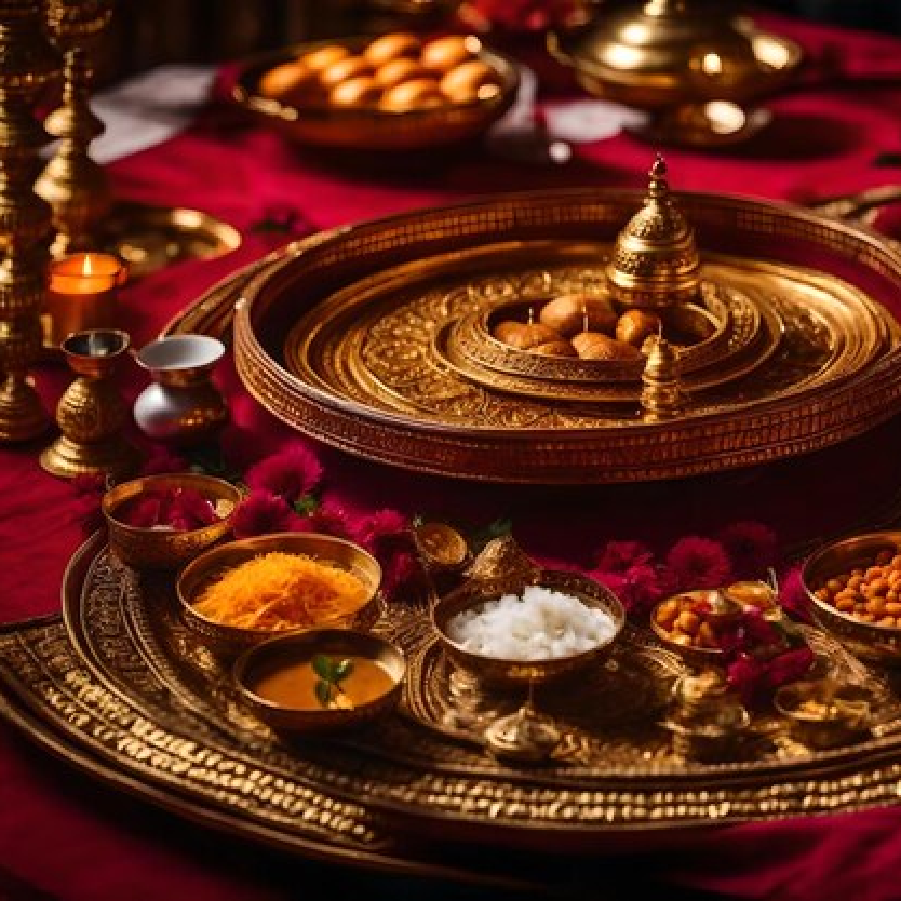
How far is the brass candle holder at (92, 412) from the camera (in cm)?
232.2
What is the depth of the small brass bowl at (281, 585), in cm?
201.6
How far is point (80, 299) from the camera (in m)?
2.678
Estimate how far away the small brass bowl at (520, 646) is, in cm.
190.3
